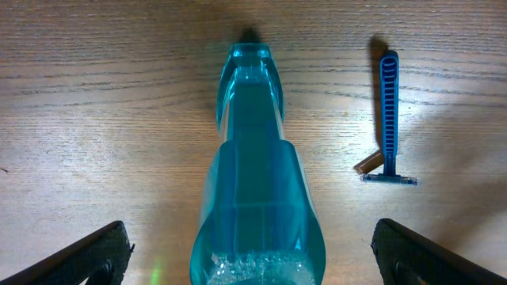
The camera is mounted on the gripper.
<question>how much to nudge the hand left or right for the bottle
In cm, please. Just the number. Count right as positive.</question>
<answer>+0.2</answer>
